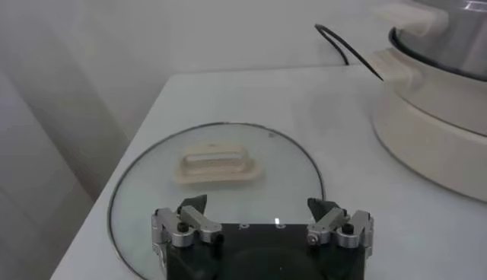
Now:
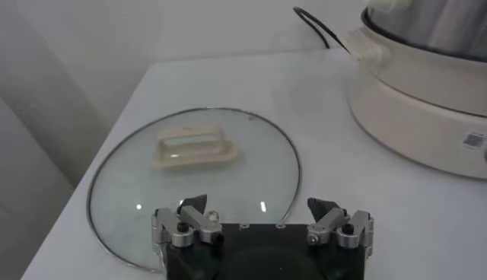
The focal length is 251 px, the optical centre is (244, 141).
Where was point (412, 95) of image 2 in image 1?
[444, 119]
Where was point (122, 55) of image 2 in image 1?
[144, 66]
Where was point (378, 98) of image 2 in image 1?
[405, 120]
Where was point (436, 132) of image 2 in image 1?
[469, 159]
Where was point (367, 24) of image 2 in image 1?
[395, 45]
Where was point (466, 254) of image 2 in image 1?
out of view
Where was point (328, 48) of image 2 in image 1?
[347, 64]
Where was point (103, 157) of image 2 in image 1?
[124, 168]
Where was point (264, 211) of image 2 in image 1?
hidden
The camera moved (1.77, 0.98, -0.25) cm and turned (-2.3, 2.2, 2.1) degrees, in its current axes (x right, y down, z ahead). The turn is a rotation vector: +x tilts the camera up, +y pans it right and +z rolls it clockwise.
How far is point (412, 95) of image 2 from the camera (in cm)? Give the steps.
Match in image 1: (444, 119)
Lens distortion: small
Corrected for the turn = (444, 119) rotated by (2.3, -2.2, -2.1) degrees = (429, 103)
Parallax in x = 429 - 412 = 17 px
Pixels from centre = 429 - 244 = 185 px
Depth = (focal length * move right - pixels from centre * move ahead) / parallax = (251 * 1.77 - 185 * (-0.25)) / 17 = (444.27 - (-46.25)) / 17 = 490.52 / 17 = 28.9 cm
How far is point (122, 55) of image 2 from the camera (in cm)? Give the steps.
Match in image 1: (144, 66)
Lens distortion: small
Corrected for the turn = (144, 66) rotated by (2.3, -2.2, -2.1) degrees = (128, 58)
Parallax in x = 128 - 122 = 6 px, too small to triangulate
Estimated depth: about 61.7 cm
